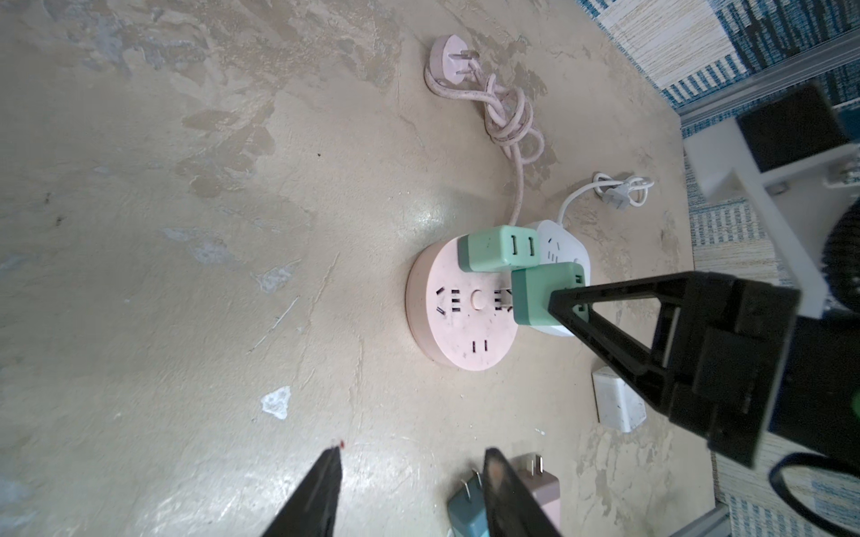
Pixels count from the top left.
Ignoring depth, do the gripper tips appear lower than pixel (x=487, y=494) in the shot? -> No.
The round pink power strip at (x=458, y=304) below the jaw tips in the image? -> No.
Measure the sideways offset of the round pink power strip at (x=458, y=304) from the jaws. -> Measured left/right from the fingertips, the round pink power strip at (x=458, y=304) sits 36 mm to the right.
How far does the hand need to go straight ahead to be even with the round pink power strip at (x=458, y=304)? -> Projected onto the approach axis, the distance from the fingertips to the round pink power strip at (x=458, y=304) comes to 127 mm.
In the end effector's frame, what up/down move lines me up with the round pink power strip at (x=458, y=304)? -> The up/down move of the end effector in its own frame that lines it up with the round pink power strip at (x=458, y=304) is 43 mm down.
